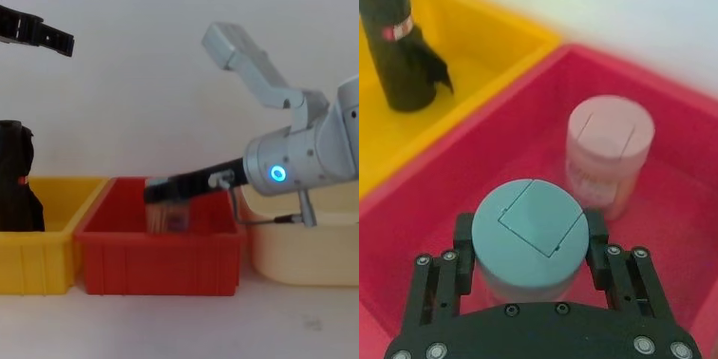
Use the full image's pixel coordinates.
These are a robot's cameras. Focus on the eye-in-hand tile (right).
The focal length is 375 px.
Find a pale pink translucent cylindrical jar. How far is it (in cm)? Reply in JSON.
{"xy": [610, 154], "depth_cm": 20.7}
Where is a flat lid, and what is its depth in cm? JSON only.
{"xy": [526, 235], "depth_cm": 14.6}
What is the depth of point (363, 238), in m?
0.213
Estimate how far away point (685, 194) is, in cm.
27.3
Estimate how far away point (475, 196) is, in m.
0.281
